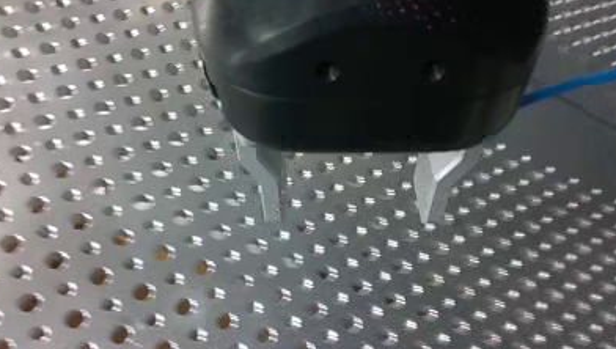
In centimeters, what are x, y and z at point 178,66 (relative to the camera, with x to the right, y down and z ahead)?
(-7.3, -6.1, 27.5)

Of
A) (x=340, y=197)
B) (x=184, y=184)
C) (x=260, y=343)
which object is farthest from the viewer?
(x=340, y=197)

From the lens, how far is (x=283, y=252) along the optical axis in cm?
24.5

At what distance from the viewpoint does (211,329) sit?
219mm

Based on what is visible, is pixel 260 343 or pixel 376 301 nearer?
pixel 260 343

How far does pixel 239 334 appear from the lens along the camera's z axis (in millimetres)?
221

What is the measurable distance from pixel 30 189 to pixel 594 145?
366 mm

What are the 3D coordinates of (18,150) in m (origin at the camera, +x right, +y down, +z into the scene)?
(-0.136, -0.011, 0.228)

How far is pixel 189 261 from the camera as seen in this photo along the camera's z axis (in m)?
0.23

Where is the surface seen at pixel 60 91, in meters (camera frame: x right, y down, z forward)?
(-0.125, -0.042, 0.247)

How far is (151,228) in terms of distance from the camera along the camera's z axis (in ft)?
0.76

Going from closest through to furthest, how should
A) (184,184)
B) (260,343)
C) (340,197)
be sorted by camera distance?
(260,343), (184,184), (340,197)

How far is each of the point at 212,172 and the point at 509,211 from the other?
0.19 metres

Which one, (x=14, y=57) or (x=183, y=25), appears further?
(x=183, y=25)

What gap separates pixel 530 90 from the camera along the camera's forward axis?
358 mm

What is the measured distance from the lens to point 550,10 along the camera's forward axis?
410mm

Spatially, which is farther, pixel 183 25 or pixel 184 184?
pixel 183 25

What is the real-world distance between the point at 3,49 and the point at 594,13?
0.46 metres

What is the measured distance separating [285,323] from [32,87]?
0.17 m

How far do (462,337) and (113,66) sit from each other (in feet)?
0.78

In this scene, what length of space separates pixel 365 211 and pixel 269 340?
0.09m

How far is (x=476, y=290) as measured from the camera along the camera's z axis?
270 mm

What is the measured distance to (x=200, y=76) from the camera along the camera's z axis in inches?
10.86
